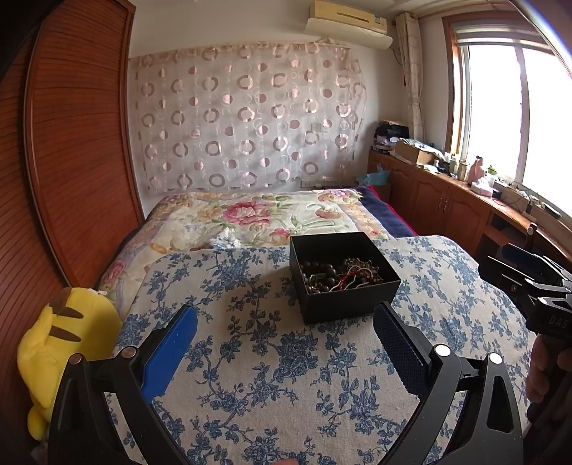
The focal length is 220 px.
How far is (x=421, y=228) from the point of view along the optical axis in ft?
5.03

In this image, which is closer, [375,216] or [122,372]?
[122,372]

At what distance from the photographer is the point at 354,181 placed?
2.12 m

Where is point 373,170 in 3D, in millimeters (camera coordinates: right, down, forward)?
(935, -778, 2136)

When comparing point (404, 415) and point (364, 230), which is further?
point (364, 230)

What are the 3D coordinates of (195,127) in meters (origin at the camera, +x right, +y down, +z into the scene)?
(-0.839, -1.078, 1.725)

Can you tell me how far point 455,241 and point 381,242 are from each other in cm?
122.8

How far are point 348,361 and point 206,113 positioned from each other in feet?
6.98

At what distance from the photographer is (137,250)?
755 mm

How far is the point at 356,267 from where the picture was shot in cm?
31.7

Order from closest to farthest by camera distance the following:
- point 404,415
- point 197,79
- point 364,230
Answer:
point 404,415 < point 364,230 < point 197,79

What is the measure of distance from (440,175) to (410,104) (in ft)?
2.97

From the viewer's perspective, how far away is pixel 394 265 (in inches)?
14.57

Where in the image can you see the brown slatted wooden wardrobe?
(79, 143)

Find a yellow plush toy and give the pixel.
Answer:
(68, 343)

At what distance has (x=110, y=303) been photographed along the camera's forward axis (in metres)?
0.43

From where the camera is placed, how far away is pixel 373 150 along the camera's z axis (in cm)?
207.7

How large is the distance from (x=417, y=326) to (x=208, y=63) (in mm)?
2283

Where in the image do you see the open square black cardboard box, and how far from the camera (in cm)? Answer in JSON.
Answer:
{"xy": [343, 277], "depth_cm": 30.5}

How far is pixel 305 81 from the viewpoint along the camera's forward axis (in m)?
1.66
